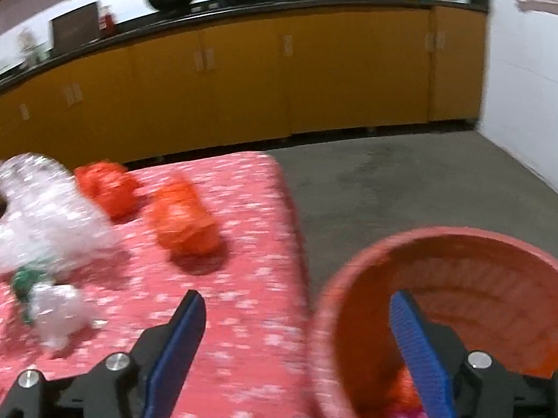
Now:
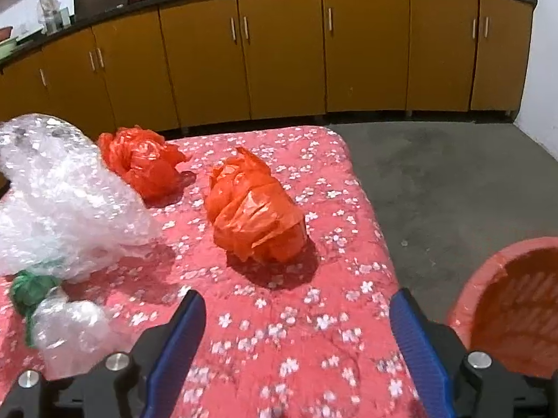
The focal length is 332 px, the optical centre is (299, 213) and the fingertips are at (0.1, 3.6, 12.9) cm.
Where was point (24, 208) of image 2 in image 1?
[21, 223]
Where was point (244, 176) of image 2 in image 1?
[172, 194]
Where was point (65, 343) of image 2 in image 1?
[52, 312]
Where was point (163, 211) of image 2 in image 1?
[126, 226]
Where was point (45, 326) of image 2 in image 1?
[37, 300]
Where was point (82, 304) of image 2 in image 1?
[64, 286]
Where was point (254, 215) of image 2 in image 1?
[177, 220]
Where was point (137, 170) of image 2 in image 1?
[105, 194]
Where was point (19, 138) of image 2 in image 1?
[16, 172]
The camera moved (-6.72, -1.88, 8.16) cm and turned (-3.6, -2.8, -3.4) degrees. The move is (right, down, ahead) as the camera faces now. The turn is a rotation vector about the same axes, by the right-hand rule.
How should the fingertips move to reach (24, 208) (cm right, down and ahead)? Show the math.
Match in image 1: (21, 223)
Lens distortion: too large to triangulate
Estimated depth ~ 18.4 cm
Right of the camera ~ -20.6 cm
Down from the camera ~ -0.4 cm
From the fingertips = (right, down, depth) - fingertips = (-20.6, -0.4, 18.4) - (0.1, 3.6, 12.9) = (-20.7, -4.0, 5.5) cm
If I closed now, would that point be between the fingertips? no
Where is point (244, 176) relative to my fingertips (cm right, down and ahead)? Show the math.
Match in image 1: (172, 194)
Lens distortion: too large to triangulate
Estimated depth ~ 22.6 cm
Right of the camera = (x - centre x) * depth / focal length = (244 - 299) * 22.6 / 332 = -3.7 cm
Down from the camera = (y - centre y) * depth / focal length = (176 - 213) * 22.6 / 332 = -2.5 cm
From the fingertips = (right, down, depth) - fingertips = (-3.7, -2.5, 22.6) - (0.1, 3.6, 12.9) = (-3.8, -6.1, 9.7) cm
If I closed now, would that point be between the fingertips? no
